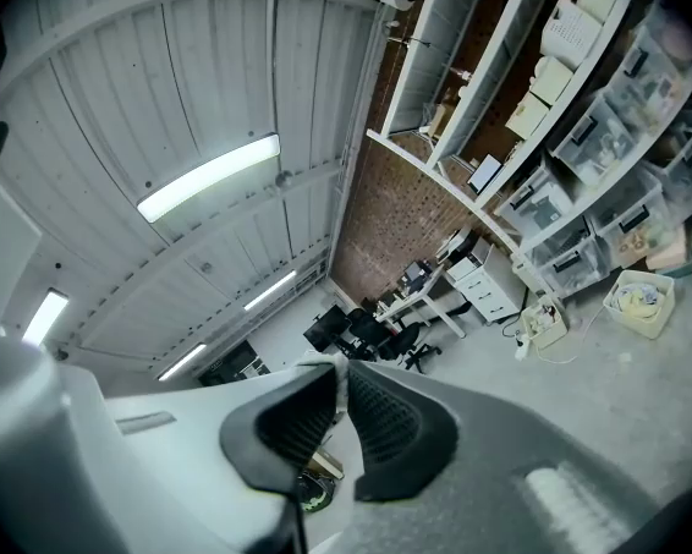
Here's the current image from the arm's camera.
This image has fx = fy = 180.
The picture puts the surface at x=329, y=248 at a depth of 4.39 metres.
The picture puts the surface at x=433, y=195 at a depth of 1.83 metres.
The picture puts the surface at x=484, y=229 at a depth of 1.61 metres.
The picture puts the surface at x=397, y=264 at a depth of 3.03 metres.
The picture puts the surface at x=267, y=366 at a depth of 4.23 metres.
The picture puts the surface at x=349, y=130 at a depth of 1.86 metres.
